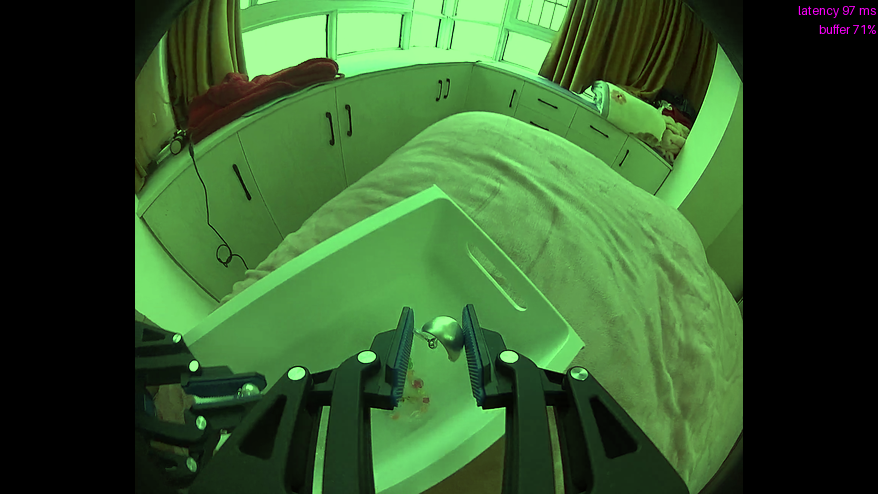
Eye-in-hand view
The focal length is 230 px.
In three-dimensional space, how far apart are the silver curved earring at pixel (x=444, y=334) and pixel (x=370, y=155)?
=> ~0.993 m
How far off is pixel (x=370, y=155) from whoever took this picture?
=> ~0.934 m
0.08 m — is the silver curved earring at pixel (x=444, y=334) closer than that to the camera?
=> nope
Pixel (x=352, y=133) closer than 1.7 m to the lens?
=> yep
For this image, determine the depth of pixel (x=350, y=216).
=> ~0.303 m
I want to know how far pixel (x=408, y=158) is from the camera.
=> ~0.402 m
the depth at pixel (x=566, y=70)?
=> ~1.094 m
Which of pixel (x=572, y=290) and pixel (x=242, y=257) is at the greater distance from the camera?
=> pixel (x=242, y=257)
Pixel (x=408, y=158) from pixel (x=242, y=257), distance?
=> ~0.651 m
